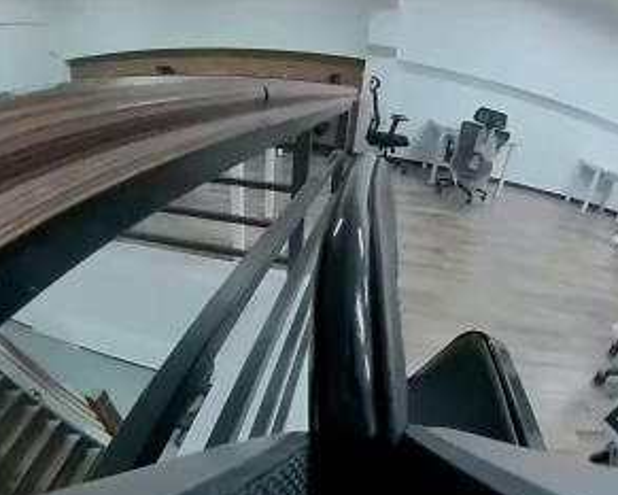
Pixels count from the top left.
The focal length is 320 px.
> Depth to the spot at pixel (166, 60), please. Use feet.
14.9 ft
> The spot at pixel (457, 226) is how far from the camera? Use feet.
8.8 ft
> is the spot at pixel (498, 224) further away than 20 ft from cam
no
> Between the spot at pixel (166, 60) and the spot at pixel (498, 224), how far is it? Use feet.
16.9 ft
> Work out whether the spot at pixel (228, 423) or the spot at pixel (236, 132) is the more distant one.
the spot at pixel (228, 423)
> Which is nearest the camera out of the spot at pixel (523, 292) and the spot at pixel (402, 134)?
the spot at pixel (523, 292)
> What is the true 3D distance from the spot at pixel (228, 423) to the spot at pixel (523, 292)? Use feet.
6.9 ft
